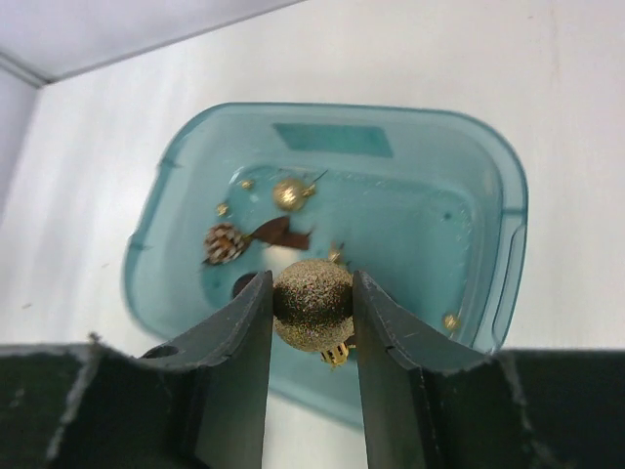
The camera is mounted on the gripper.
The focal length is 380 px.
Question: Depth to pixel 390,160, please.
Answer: Roughly 37.8 cm from the viewpoint.

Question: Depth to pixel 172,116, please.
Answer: Roughly 57.2 cm from the viewpoint.

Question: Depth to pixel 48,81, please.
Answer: Roughly 77.7 cm from the viewpoint.

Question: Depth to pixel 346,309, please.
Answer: Roughly 14.8 cm from the viewpoint.

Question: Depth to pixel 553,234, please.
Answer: Roughly 32.0 cm from the viewpoint.

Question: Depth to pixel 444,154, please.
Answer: Roughly 33.4 cm from the viewpoint.

